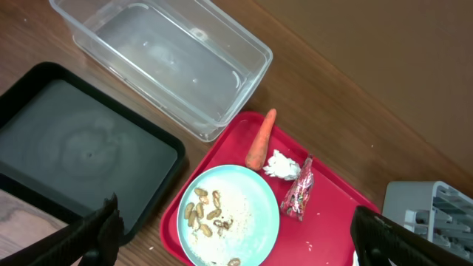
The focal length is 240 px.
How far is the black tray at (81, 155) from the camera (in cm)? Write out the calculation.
True size ≈ 19.7 cm
Edges: (42, 209), (111, 98)
Size in the image = √((111 - 42)² + (209 - 98)²) = 131 px
Distance = focal length × true size / size in the image = 240 × 19.7 / 131 = 36.1 cm
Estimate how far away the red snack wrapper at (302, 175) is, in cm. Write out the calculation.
True size ≈ 13.1 cm
Edges: (290, 216), (310, 154)
Size in the image = √((310 - 290)² + (216 - 154)²) = 65 px
Distance = focal length × true size / size in the image = 240 × 13.1 / 65 = 48.4 cm
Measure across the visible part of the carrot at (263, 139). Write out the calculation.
True size ≈ 12.6 cm
Edges: (251, 168), (276, 112)
Size in the image = √((276 - 251)² + (168 - 112)²) = 61 px
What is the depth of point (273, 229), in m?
0.438
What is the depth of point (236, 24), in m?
0.432
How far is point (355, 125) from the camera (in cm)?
59.3
